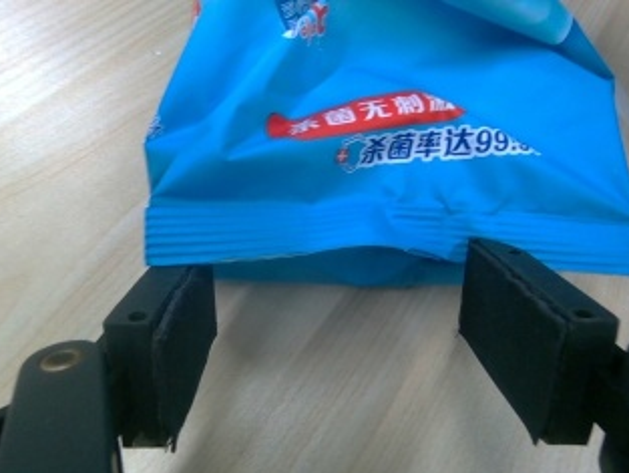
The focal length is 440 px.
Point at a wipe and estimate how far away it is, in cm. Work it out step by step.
Position in the image: (378, 129)
Edges: (145, 142), (619, 142)
Apparent span = 619 - 145 = 474 px
Actual span ≈ 10.2 cm
Distance = focal length · actual span / apparent span = 440 · 10.2 / 474 = 9.5 cm
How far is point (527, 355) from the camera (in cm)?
7.2
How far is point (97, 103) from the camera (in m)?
0.157
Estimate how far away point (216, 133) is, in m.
0.088
